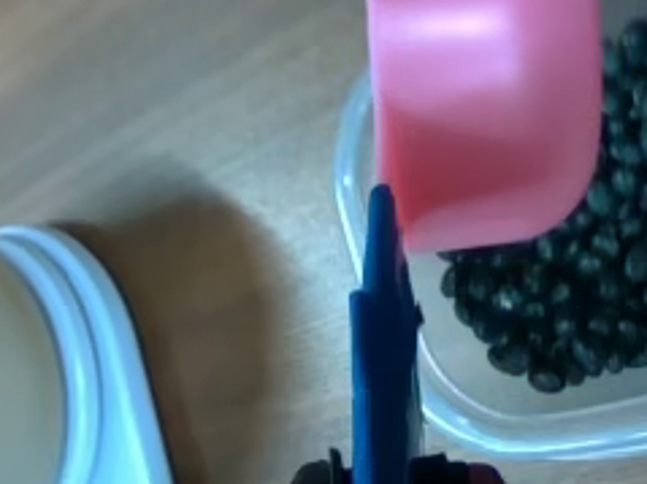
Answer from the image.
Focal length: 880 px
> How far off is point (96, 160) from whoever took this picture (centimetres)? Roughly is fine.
43 cm.
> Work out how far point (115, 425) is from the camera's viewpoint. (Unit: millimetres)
387 mm.
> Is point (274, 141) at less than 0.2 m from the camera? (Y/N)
N.
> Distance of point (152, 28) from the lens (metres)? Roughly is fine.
0.40 m.
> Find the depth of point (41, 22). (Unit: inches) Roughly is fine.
18 in.
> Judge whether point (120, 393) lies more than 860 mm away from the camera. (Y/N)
N.
